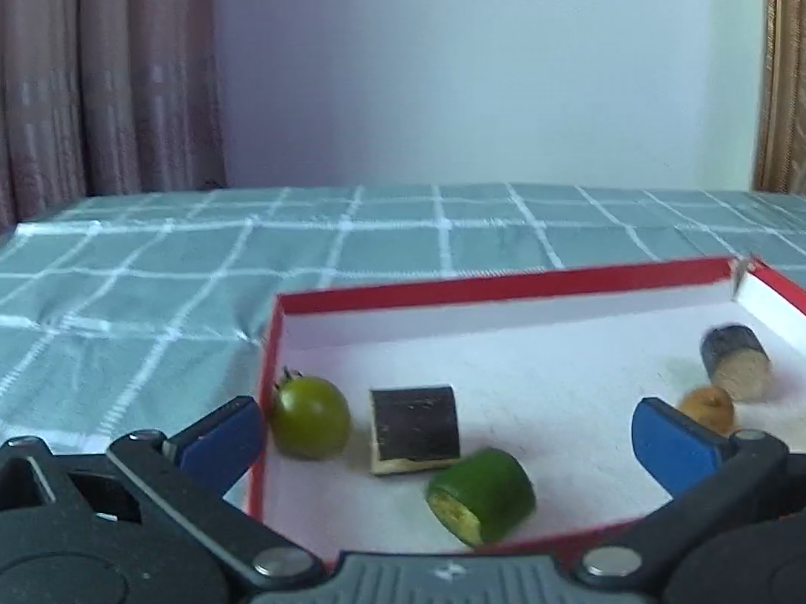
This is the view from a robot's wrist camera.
Q1. Which one is less deep in the scene, the dark cylindrical chunk @ <734, 357> or the red-rimmed white tray @ <549, 360>? Tell me briefly.
A1. The dark cylindrical chunk.

Q2. Find the true width of the green fruit @ <307, 418>. No need to be exact. Tell me briefly.
A2. Somewhere near 34 mm.

Q3. Need depth of the green fruit @ <307, 418> from the camera. No need to be exact. Answer in a sentence.
A3. It's about 215 mm away.

